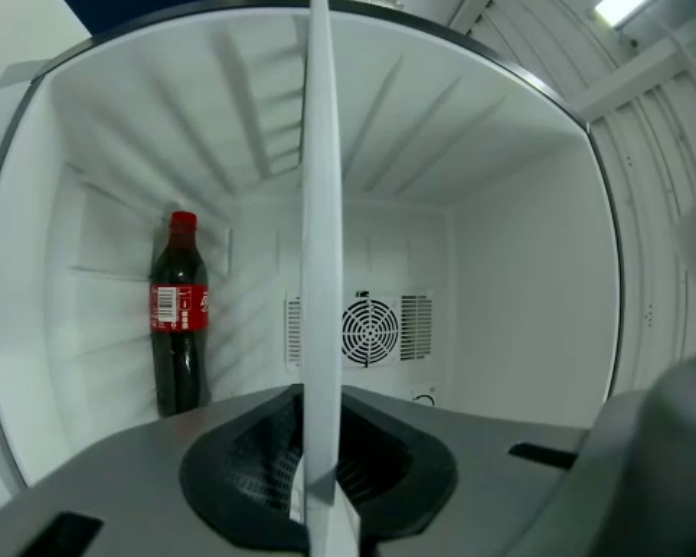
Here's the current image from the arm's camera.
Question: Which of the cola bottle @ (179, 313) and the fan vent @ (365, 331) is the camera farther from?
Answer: The fan vent is the farther one.

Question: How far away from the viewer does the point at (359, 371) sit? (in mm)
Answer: Its depth is about 260 mm.

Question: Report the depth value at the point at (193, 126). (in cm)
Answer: It's roughly 11.4 cm from the lens.

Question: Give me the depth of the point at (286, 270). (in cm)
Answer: The point at (286, 270) sits about 24.6 cm away.

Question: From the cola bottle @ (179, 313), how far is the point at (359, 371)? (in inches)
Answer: About 8.4 in apart.

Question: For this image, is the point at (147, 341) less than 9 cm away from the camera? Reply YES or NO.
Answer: NO

